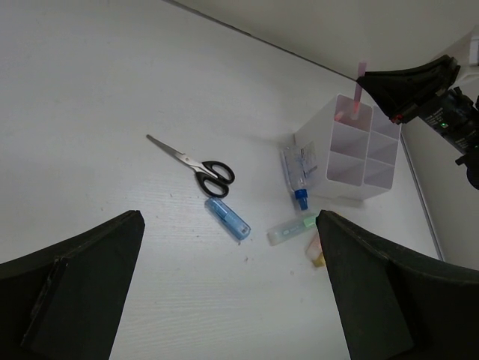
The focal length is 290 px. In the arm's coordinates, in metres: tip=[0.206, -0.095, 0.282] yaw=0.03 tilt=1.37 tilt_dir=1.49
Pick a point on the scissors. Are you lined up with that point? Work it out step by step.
Scissors: pixel (205, 172)
Spot straight below the gripper: (135, 283)
Offset right in the image ≈ 0.082 m
Offset up in the image ≈ 0.177 m
Image right, in the arm's axes = (cos(yaw), sin(yaw)) = (cos(0.03), sin(0.03)) = (1.000, 0.030)
Image up, in the arm's axes = (-sin(yaw), cos(yaw)) = (-0.030, 1.000)
Move = offset right * image right + offset up * image up = 0.082 * (1.000, 0.030) + 0.177 * (-0.030, 1.000) = (0.077, 0.179) m
Target = tip + move = (0.206, -0.095) + (0.077, 0.179) = (0.283, 0.084) m
Length of the move = sqrt(0.077^2 + 0.179^2) = 0.195 m
Lined up (within 0.02 m)? 0.195 >= 0.02, so no
